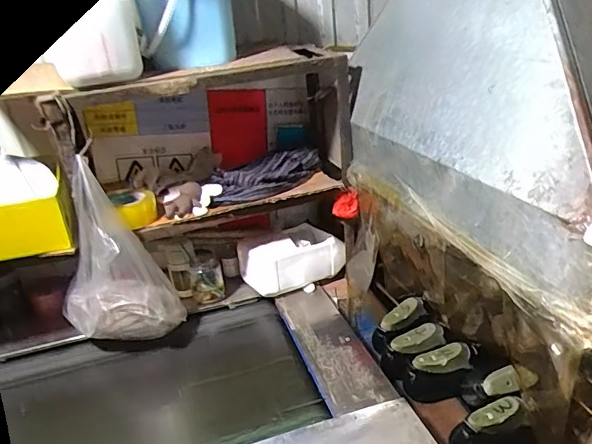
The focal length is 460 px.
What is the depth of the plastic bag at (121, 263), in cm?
97.1
